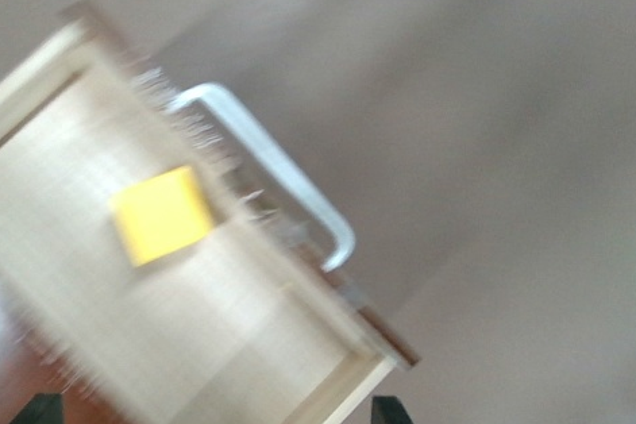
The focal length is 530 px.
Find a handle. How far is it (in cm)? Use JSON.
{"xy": [228, 111], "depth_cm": 51.6}
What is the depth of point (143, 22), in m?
0.504
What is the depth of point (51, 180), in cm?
35.4
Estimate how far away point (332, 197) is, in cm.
53.0
